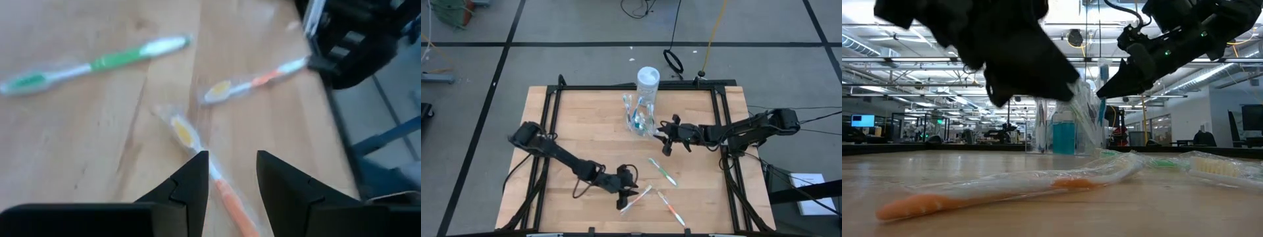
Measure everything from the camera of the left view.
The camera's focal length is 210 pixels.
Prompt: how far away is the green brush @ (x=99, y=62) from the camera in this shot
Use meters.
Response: 0.199 m

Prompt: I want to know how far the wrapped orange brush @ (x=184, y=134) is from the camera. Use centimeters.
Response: 19.1 cm

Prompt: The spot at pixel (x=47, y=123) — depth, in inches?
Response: 6.4 in

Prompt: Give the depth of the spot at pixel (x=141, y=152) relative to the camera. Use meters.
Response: 0.171 m

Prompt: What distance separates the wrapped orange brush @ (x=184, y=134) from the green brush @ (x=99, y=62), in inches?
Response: 4.1 in

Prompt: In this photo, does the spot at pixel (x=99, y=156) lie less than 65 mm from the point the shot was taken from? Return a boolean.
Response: False

